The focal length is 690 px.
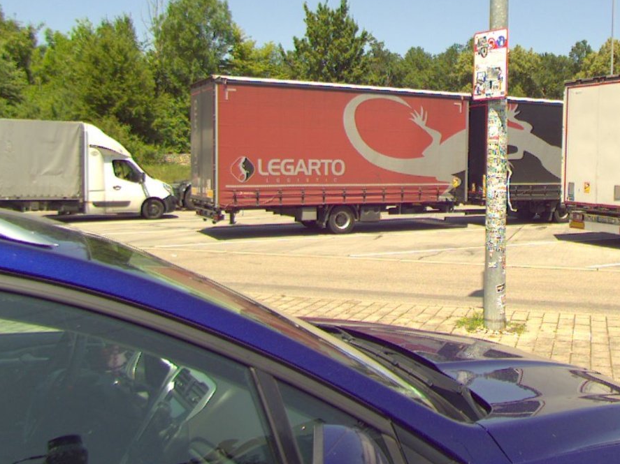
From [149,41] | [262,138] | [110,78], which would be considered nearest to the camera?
[262,138]

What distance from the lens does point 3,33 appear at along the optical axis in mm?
47575

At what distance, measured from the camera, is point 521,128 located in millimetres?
21318

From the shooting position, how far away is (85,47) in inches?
1517

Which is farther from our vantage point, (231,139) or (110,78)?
(110,78)

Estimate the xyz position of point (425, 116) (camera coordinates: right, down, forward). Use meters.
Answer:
(3.42, -3.31, 19.99)

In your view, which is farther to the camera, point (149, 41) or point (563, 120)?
point (149, 41)

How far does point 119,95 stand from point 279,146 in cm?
2187

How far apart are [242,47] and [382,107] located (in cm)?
2556

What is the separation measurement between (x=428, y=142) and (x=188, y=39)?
24.9 metres

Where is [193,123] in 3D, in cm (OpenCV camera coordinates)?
(-306, -281, 1893)

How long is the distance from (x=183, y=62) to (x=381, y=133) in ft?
85.1

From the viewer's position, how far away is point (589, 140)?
1611 cm

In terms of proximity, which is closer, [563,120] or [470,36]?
[470,36]

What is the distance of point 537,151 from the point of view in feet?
71.6

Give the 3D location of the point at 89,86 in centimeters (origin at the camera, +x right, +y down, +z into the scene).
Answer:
(-1151, -750, 3813)

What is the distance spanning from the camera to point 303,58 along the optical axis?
153 ft

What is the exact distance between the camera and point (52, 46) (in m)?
44.9

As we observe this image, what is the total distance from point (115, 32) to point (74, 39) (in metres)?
2.48

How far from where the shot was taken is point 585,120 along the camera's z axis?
16.2 m

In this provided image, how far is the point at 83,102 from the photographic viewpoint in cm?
3812

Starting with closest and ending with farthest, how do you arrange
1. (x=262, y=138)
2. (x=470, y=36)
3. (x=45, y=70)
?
(x=470, y=36) → (x=262, y=138) → (x=45, y=70)

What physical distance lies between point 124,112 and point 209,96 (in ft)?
73.3
